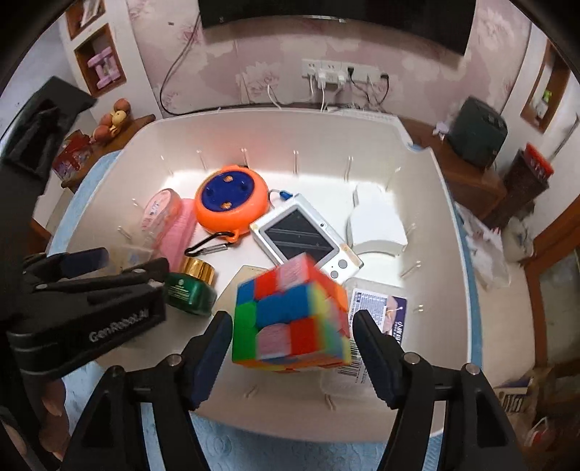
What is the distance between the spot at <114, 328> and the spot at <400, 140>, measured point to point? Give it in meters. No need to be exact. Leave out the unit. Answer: 0.26
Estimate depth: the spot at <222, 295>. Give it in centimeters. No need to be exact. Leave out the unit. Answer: 17
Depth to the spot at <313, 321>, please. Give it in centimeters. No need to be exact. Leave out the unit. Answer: 10
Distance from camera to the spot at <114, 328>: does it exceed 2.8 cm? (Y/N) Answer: Y
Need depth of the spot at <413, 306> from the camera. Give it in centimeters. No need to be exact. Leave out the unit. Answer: 16
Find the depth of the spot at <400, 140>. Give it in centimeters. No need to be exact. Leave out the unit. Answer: 18
